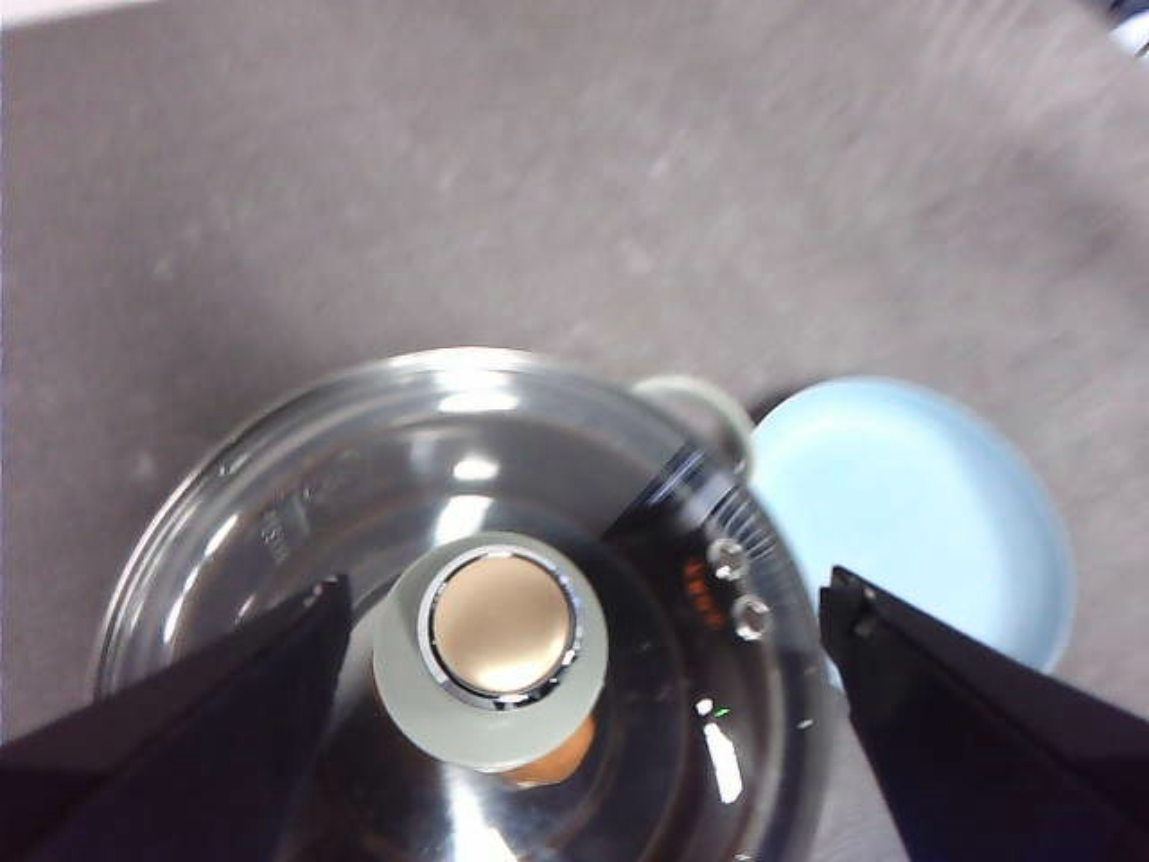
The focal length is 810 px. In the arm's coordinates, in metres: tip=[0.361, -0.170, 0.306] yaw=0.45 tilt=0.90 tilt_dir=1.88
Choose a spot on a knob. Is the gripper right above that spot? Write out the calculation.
Knob: at (505, 629)
Spot straight below the gripper: (525, 725)
Error right in the image ≈ -0.007 m
Error up in the image ≈ 0.025 m
Image right, in the arm's axes = (cos(yaw), sin(yaw)) = (cos(0.45), sin(0.45)) = (0.900, 0.435)
Image up, in the arm's axes = (-sin(yaw), cos(yaw)) = (-0.435, 0.900)
Move = error right × image right + error up × image up = -0.007 × (0.900, 0.435) + 0.025 × (-0.435, 0.900) = (-0.017, 0.019) m
Target = tip + move = (0.361, -0.170) + (-0.017, 0.019) = (0.344, -0.151) m
Distance to move = √((-0.017)² + 0.019²) = 0.025 m
Lined up (within 0.02 m)? 0.025 ≥ 0.02, so no
